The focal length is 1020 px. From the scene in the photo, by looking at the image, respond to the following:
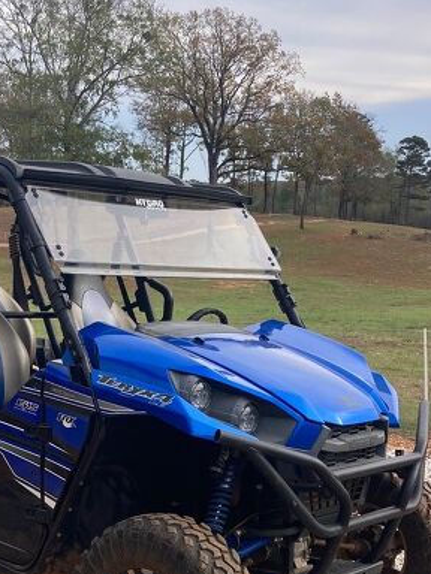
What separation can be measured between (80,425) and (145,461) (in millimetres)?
429

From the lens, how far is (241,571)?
3597 mm

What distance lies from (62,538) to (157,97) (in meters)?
48.9

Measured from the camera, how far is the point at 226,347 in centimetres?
428

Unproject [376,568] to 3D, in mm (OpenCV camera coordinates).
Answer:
(678, 1187, 4266)

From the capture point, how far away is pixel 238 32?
5551cm

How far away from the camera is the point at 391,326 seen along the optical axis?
23.8 m

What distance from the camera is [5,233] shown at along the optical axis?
5.05 metres

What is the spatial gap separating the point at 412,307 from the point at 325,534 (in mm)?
28383

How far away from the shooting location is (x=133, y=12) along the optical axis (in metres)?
49.2

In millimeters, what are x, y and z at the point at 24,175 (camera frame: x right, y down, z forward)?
(-799, -466, 4273)

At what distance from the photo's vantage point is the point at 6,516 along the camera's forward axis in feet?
13.8

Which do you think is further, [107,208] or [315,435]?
[107,208]

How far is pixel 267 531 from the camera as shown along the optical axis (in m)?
3.93

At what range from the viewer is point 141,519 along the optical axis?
147 inches

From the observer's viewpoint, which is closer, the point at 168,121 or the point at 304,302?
the point at 304,302

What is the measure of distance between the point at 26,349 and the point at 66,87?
44170 millimetres

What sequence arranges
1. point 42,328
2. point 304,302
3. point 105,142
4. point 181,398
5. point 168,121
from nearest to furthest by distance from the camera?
point 181,398 → point 42,328 → point 304,302 → point 105,142 → point 168,121

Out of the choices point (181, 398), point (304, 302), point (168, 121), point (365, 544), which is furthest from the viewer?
point (168, 121)

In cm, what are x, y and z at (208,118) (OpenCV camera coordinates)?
(-43, -898, 5612)

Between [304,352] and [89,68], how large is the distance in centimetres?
4508

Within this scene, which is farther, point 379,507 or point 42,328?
point 42,328

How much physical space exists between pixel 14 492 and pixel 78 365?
0.66 metres
